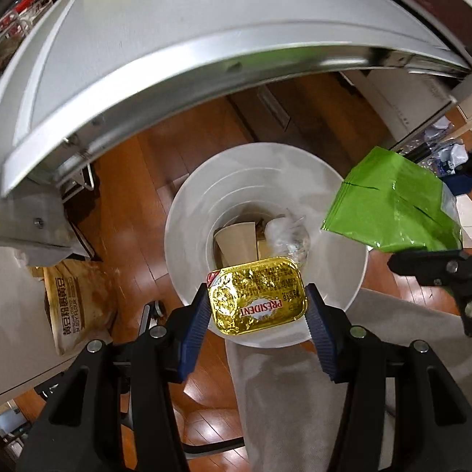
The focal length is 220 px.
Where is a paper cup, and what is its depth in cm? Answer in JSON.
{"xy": [236, 241], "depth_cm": 44.3}
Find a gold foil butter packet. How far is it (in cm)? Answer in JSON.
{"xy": [257, 295], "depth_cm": 10.8}
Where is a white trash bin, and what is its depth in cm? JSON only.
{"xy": [186, 218], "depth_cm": 29.6}
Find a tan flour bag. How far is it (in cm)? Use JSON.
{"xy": [73, 309], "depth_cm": 43.3}
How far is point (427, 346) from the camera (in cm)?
5.7
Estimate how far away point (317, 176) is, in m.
0.321
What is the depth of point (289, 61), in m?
0.076
